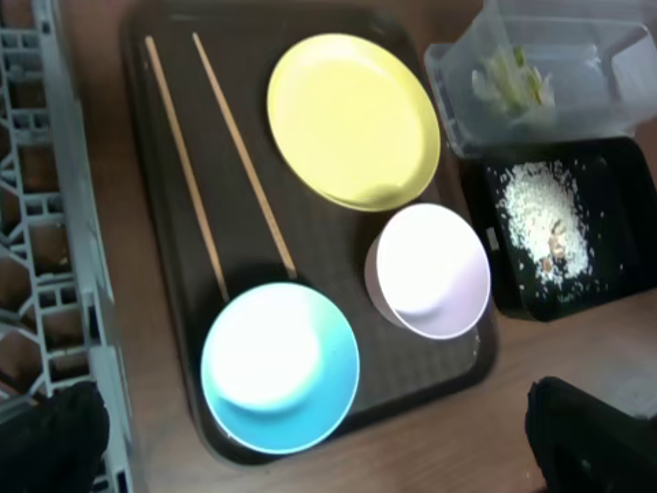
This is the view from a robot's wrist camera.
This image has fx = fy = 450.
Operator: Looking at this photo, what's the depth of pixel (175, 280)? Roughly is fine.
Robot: 0.35 meters
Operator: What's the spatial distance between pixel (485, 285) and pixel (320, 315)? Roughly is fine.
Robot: 0.16 meters
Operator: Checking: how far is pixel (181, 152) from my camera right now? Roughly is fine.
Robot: 0.37 meters
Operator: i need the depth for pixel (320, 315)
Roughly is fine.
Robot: 0.36 meters
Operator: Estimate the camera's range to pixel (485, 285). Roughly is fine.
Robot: 0.42 meters
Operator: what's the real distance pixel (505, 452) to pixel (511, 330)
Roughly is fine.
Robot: 0.12 meters
